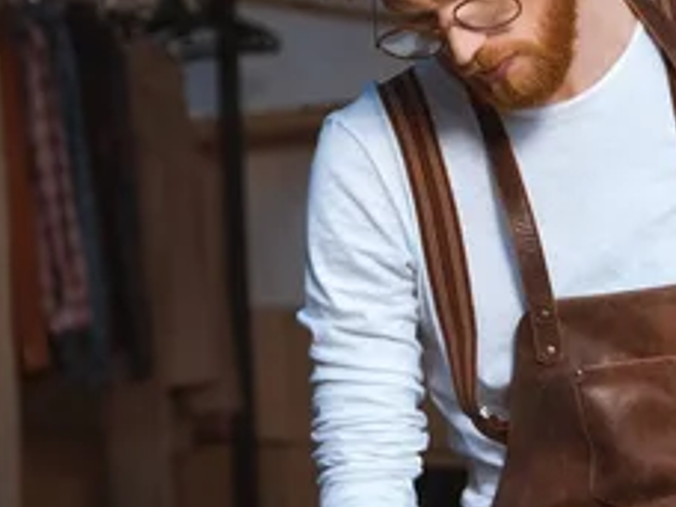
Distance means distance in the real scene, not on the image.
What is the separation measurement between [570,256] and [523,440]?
17 centimetres

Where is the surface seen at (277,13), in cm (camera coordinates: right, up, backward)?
(-15, 59, -549)

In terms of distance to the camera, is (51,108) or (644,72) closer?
(644,72)

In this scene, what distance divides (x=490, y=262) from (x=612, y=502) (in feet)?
0.83

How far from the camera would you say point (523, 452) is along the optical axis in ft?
6.10

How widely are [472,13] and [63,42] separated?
9.68 ft

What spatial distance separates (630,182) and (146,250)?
9.62 feet

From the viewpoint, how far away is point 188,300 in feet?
15.9

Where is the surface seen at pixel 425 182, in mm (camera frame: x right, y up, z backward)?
(77, 62, -1968)

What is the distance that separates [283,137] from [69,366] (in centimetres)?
97

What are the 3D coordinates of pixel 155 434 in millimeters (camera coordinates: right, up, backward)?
(-394, -391, -4883)

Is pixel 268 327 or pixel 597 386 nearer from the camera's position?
pixel 597 386

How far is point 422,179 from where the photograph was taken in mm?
1970

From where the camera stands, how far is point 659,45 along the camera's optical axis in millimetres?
1942

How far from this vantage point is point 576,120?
1939mm

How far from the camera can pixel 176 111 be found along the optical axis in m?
4.84

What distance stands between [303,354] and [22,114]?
87cm

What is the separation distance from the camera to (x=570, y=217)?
1.92 meters

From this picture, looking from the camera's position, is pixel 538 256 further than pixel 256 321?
No

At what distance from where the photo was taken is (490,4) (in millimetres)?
1870

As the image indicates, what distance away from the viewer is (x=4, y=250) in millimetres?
4643
